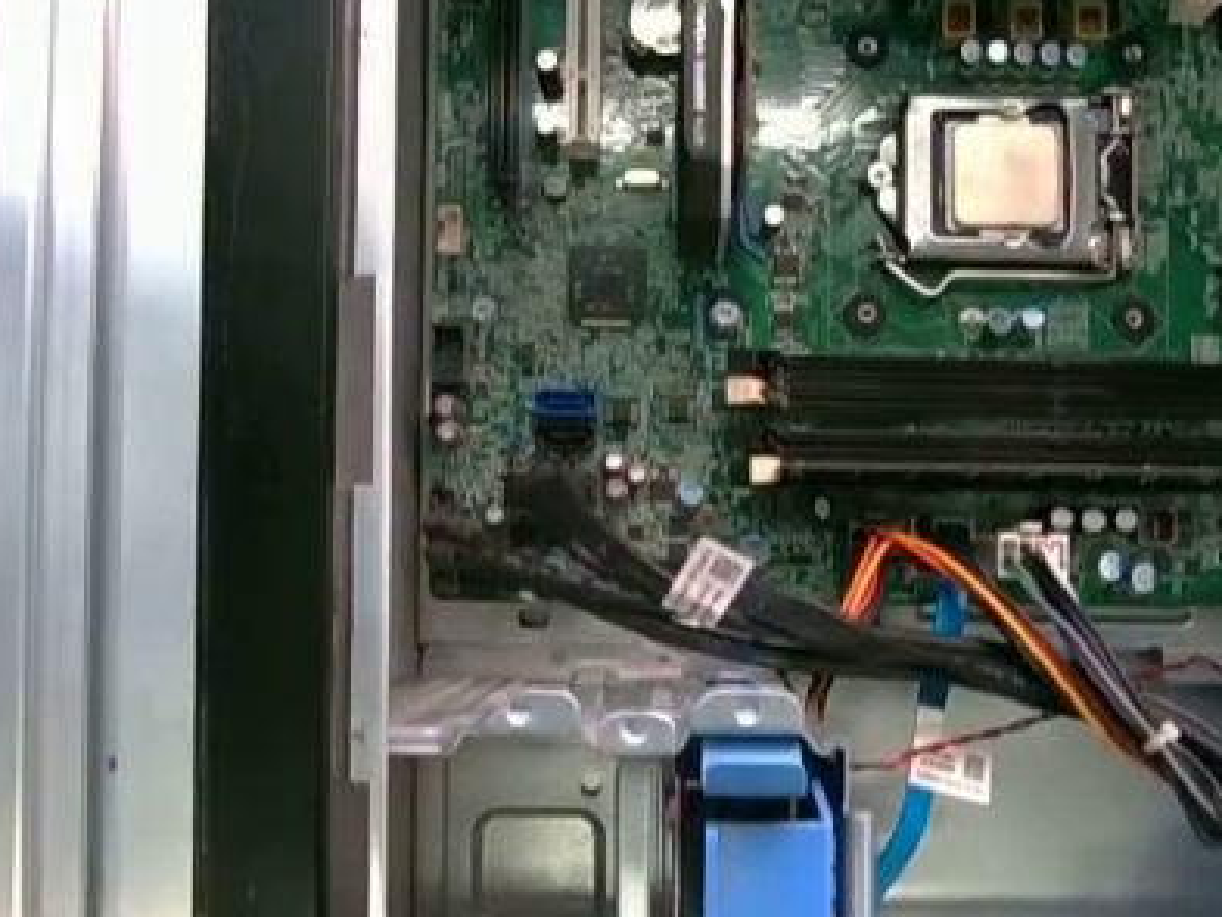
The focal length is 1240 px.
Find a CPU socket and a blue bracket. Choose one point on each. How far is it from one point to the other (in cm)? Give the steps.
CPU socket: pixel (1009, 184), depth ≈ 33.5 cm
Blue bracket: pixel (766, 815), depth ≈ 20.1 cm
Gap in the image plane ≈ 16.3 cm
Depth gap = 33.5 − 20.1 = 13.4 cm
Total distance = √(gap in the image plane² + depth gap²) = √(16.3² + 13.4²) = 21.1 cm
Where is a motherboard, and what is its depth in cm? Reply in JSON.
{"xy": [872, 125], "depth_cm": 33.9}
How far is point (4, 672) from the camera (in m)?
0.352
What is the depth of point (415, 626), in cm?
33.2
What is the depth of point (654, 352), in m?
0.337
